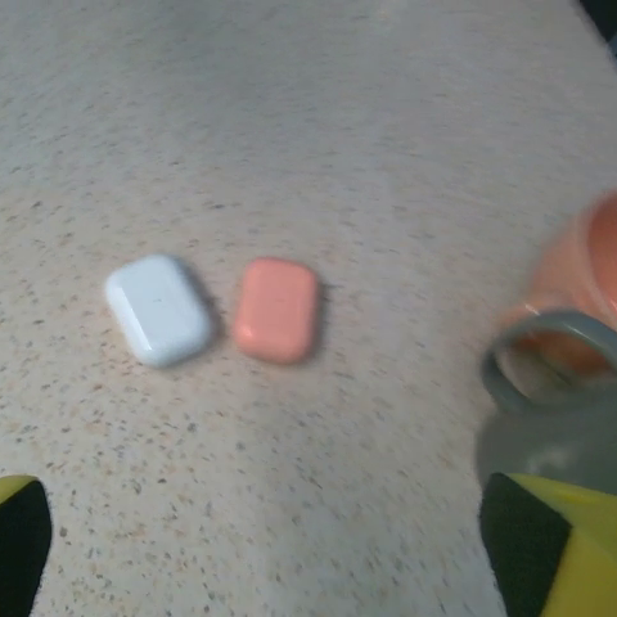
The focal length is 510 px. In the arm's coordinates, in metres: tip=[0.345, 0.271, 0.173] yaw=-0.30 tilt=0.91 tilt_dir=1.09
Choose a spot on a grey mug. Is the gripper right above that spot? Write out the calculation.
Grey mug: pixel (597, 437)
Going straight down, the gripper lands at: (189, 528)
Offset right in the picture ≈ 0.152 m
Offset up in the picture ≈ 0.029 m
Picture right, in the arm's axes = (cos(yaw), sin(yaw)) = (cos(-0.30), sin(-0.30)) = (0.955, -0.296)
Picture up, in the arm's axes = (-sin(yaw), cos(yaw)) = (0.296, 0.955)
Move = offset right × picture right + offset up × picture up = 0.152 × (0.955, -0.296) + 0.029 × (0.296, 0.955) = (0.154, -0.017) m
New position = tip + move = (0.345, 0.271) + (0.154, -0.017) = (0.499, 0.254) m
Distance to move = √(0.154² + (-0.017)²) = 0.155 m
Lined up (within 0.02 m)? 0.155 ≥ 0.02, so no
